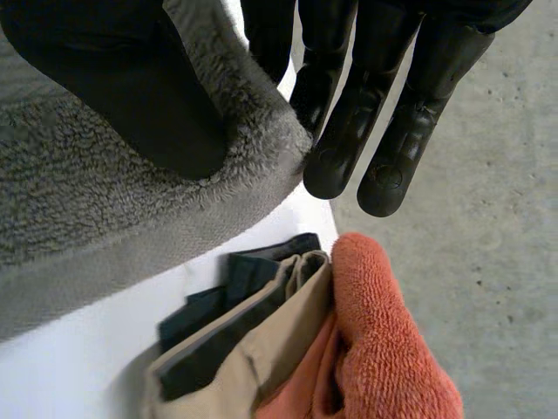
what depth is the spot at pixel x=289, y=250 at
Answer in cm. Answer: Roughly 35.9 cm.
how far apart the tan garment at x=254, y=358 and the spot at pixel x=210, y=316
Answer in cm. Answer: My estimate is 6.8 cm.
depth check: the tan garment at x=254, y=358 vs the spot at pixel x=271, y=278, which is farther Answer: The spot at pixel x=271, y=278 lies farther out.
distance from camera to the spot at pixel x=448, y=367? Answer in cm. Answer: The camera is 60.3 cm from the spot at pixel x=448, y=367.
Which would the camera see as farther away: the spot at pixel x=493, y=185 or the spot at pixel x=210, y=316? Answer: That's the spot at pixel x=493, y=185.
